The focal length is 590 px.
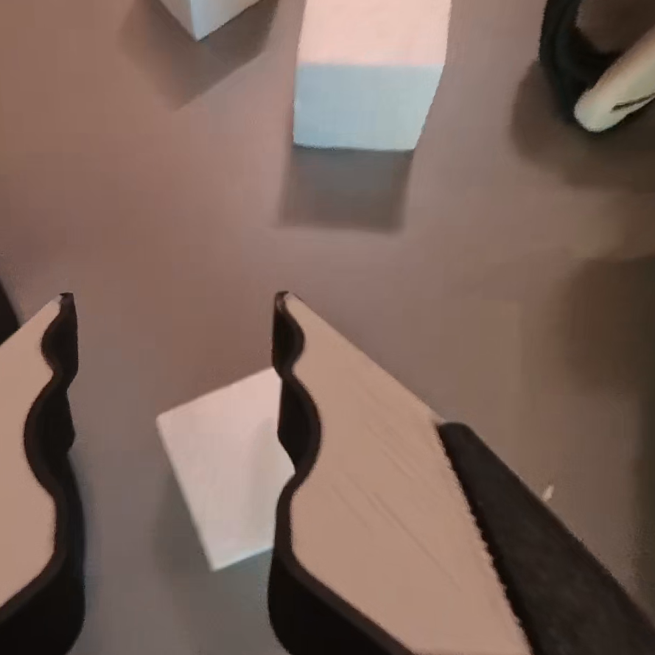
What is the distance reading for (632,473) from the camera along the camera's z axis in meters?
0.230

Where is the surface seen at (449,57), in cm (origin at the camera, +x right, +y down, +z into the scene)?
(4.6, -11.3, 28.0)

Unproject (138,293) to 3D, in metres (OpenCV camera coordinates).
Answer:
(-0.080, -0.014, 0.237)

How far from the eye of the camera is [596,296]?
0.250m

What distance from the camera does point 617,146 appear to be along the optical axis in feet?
0.883

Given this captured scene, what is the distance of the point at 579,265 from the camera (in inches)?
9.95

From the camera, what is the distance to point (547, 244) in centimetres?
25.5

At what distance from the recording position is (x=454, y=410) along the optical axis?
0.232m

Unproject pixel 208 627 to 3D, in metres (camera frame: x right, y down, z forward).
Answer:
(-0.043, 0.106, 0.200)

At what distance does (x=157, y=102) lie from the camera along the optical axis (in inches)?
10.45

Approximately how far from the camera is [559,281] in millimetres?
250

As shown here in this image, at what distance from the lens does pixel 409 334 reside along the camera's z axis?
0.240m
